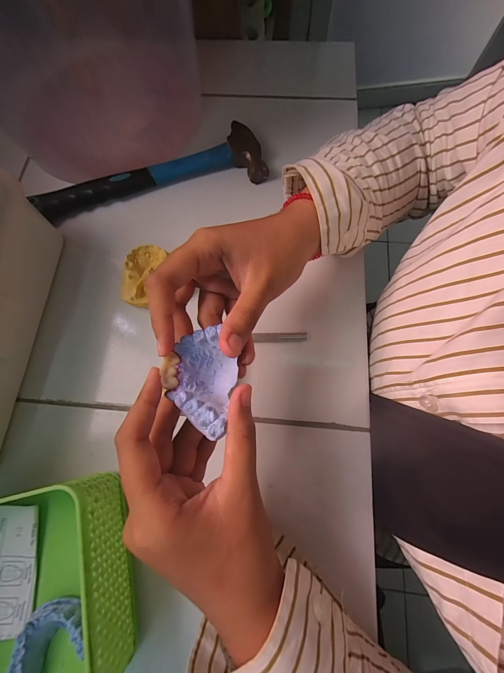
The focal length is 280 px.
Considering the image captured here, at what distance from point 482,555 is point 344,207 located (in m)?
0.216

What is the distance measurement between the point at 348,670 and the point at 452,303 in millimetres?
214

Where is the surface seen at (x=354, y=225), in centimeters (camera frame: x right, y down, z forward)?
(7.7, -8.3, 21.2)

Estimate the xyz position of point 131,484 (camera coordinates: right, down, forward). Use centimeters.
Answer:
(-5.6, 6.9, 13.1)

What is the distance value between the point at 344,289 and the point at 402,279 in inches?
2.53

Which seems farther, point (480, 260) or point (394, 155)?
point (394, 155)

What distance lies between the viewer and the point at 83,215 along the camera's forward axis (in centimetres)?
31.6

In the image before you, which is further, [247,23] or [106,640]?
[247,23]

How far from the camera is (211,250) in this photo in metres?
0.170

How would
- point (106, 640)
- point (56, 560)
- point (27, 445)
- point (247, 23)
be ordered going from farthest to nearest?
point (247, 23)
point (27, 445)
point (56, 560)
point (106, 640)

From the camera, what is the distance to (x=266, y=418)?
0.251 m

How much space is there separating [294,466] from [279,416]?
0.042 m

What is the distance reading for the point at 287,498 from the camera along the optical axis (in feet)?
0.757

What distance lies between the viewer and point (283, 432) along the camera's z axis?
0.247 meters

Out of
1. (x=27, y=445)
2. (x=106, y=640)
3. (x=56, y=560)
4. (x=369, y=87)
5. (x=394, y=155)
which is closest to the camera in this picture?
(x=106, y=640)

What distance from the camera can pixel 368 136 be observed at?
24.3 cm

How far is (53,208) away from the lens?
304 millimetres

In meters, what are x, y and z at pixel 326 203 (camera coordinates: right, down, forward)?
(0.053, -0.094, 0.200)

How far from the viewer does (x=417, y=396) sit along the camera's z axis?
0.616ft

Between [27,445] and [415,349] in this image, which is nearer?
[415,349]

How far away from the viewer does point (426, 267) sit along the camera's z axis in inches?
8.10

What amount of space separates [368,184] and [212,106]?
0.929 feet

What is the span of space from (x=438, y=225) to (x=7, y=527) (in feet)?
1.328
